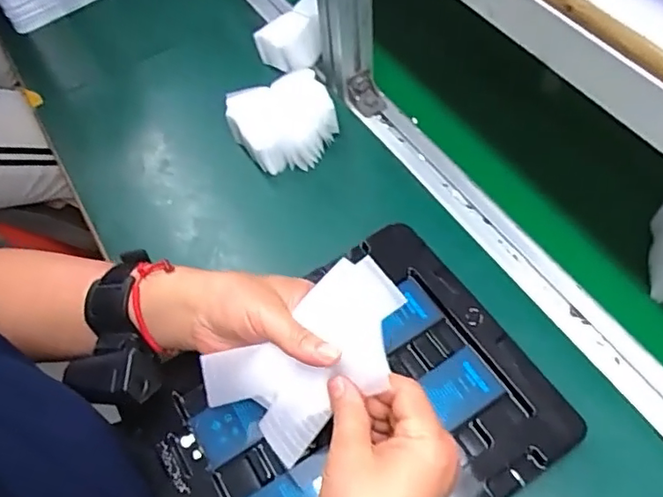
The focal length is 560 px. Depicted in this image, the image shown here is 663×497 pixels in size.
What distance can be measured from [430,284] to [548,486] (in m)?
0.172

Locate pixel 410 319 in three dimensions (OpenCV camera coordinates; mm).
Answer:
(63, 56, 447)

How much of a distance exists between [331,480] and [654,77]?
11.23 inches

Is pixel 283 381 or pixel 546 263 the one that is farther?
pixel 546 263

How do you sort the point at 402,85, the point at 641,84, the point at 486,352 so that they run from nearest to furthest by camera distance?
the point at 641,84
the point at 486,352
the point at 402,85

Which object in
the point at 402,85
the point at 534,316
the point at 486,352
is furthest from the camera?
the point at 402,85

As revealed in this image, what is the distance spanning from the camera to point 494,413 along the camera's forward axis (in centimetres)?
40.5

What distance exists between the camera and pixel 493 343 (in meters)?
0.430

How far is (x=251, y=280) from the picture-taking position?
0.370m

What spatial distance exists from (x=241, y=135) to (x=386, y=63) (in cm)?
19.4

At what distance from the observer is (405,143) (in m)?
0.595

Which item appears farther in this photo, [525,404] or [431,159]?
[431,159]

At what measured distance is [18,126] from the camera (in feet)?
2.873

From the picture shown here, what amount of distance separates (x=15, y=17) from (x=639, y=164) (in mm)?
747

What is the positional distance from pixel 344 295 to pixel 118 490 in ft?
0.569

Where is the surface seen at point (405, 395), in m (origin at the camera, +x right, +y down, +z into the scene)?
(0.042, 0.084, 0.323)

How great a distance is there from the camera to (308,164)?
1.881 feet

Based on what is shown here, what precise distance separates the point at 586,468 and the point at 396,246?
0.222 metres

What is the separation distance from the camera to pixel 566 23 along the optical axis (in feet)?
1.156

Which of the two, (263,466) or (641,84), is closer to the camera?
(641,84)

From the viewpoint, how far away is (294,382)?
372 mm

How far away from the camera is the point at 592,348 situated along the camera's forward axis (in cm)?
46.8

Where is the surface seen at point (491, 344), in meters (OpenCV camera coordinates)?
(0.122, 0.073, 0.430)
